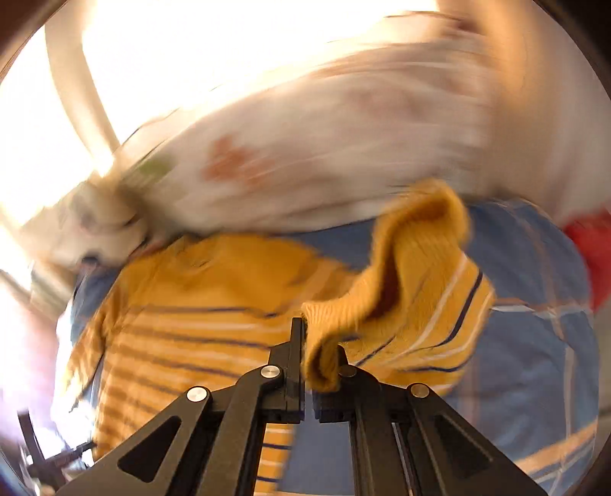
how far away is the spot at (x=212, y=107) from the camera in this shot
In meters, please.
0.20 m

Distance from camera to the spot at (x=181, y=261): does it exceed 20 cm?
yep

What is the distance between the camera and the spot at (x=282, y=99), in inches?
8 in

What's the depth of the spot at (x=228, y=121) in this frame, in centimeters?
21 cm

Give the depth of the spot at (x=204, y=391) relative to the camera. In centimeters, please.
6 cm

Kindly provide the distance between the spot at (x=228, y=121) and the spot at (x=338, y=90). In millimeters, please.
121 mm

